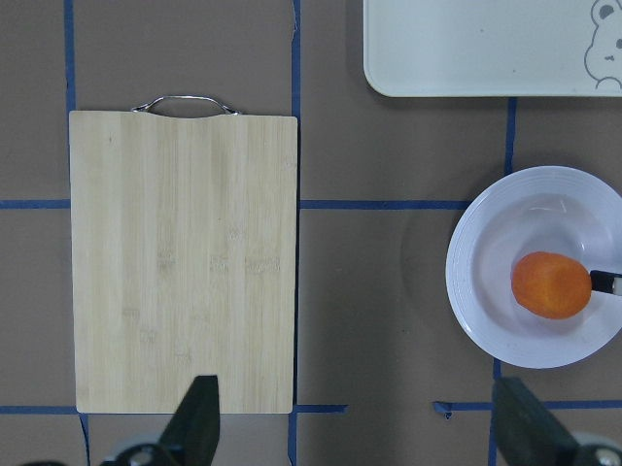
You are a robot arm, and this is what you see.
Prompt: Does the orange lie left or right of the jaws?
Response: Right.

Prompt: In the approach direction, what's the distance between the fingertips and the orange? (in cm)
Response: 29.6 centimeters.

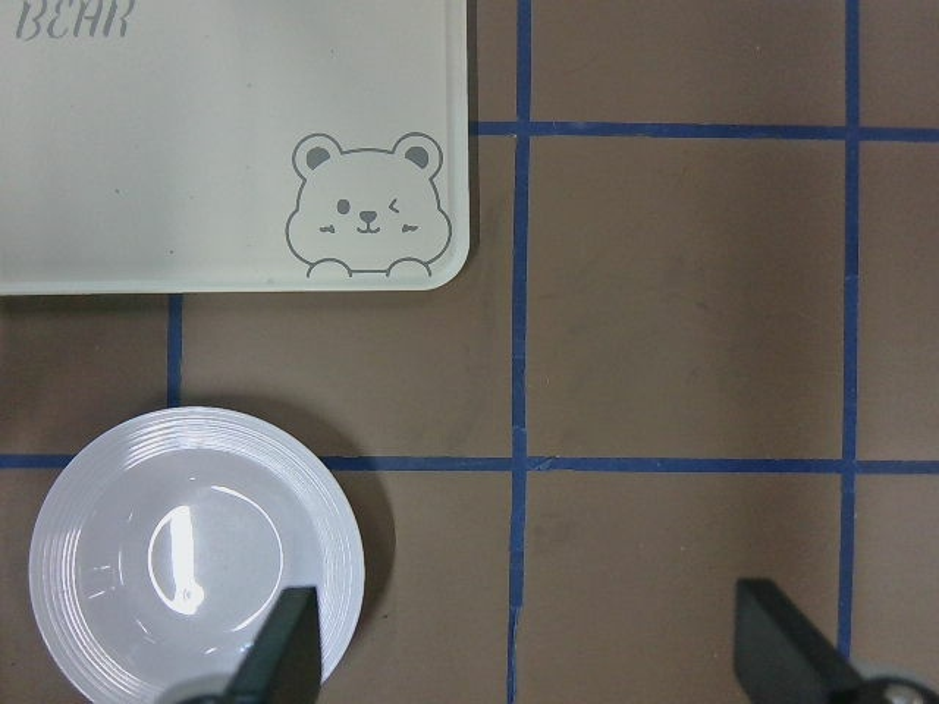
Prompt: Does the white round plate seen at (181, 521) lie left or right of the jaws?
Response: Left.

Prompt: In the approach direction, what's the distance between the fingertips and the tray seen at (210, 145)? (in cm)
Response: 34.1 centimeters.

